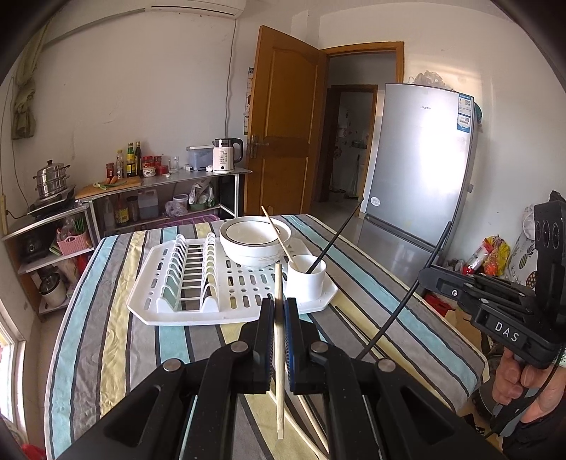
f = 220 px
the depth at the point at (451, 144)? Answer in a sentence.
Its depth is about 0.662 m.
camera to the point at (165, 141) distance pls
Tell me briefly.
Close to 1.365 m.
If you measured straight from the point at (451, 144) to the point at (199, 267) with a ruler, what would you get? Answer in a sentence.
My estimate is 1.083 m.
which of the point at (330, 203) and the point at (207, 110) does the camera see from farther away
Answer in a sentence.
That would be the point at (330, 203).
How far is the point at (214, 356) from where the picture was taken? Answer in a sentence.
It's 0.072 m away.
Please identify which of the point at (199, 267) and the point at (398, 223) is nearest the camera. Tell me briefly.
The point at (199, 267), I think.
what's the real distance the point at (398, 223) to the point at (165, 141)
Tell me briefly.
Close to 1.697 m.
